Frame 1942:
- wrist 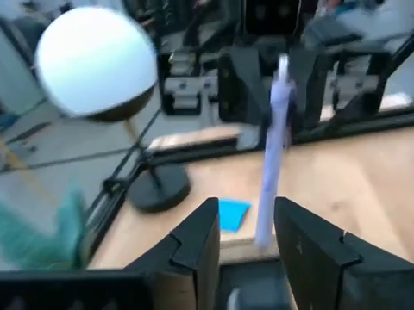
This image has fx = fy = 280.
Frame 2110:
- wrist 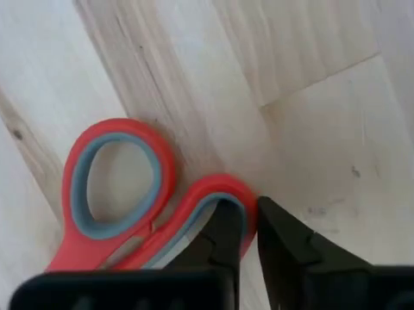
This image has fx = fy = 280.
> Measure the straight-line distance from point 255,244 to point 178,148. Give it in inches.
1.5 inches
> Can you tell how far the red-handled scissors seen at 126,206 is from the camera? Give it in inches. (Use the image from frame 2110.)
3.7 inches
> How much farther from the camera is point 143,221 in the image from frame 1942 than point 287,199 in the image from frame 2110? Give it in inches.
20.3 inches
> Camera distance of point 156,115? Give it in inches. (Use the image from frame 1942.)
144.7 inches
